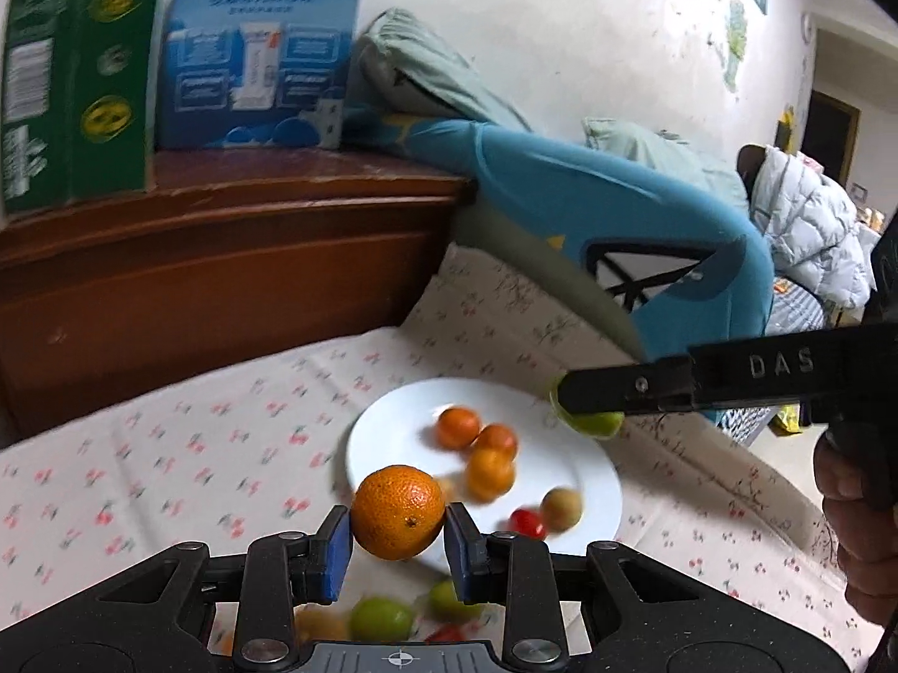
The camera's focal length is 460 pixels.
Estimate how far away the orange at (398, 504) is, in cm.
15.2
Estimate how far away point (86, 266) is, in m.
0.274
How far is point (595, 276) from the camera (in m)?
0.351
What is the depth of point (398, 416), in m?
0.368
